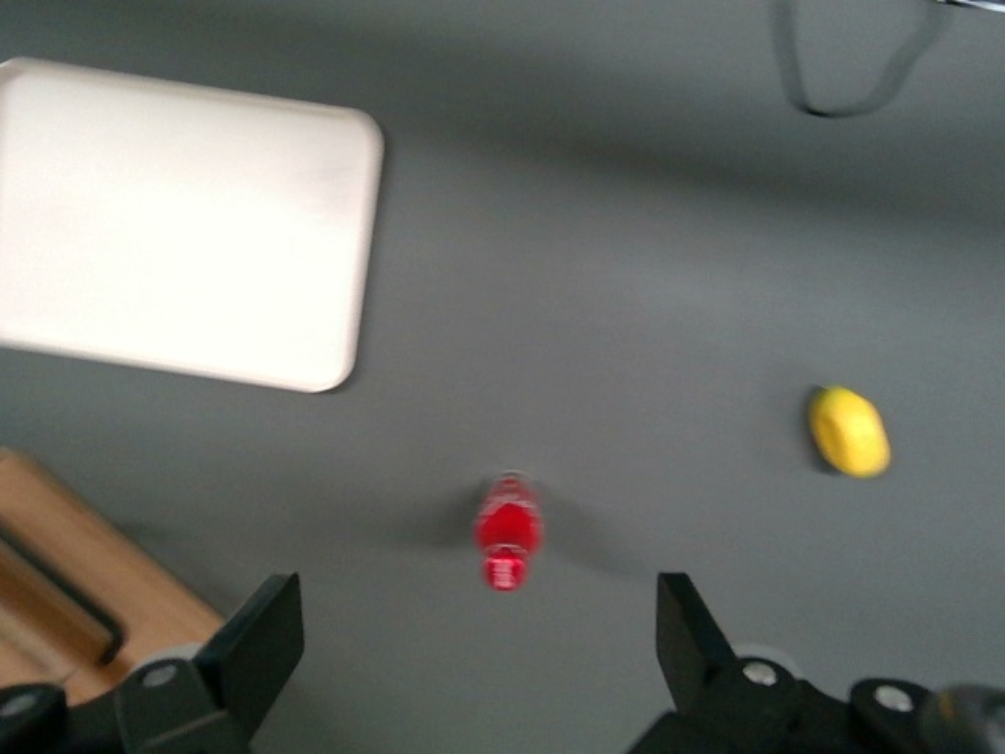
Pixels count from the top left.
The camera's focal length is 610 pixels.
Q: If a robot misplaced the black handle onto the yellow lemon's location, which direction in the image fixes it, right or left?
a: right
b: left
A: b: left
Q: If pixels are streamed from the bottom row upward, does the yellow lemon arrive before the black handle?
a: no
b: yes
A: a: no
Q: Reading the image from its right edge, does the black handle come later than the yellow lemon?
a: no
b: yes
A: b: yes
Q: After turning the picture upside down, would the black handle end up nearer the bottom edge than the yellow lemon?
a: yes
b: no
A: b: no
